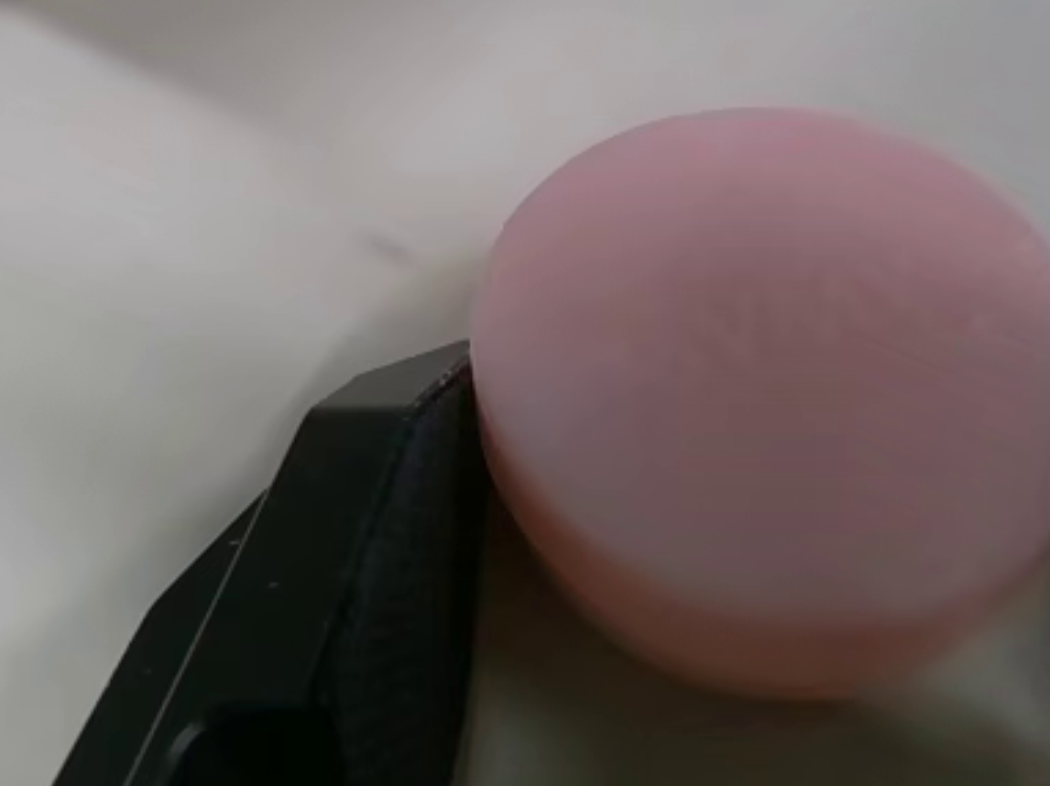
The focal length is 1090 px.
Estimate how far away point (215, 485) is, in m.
0.09
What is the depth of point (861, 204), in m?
0.10
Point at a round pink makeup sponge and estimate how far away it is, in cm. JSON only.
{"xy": [784, 388], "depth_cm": 8.5}
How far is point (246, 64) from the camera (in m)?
0.13
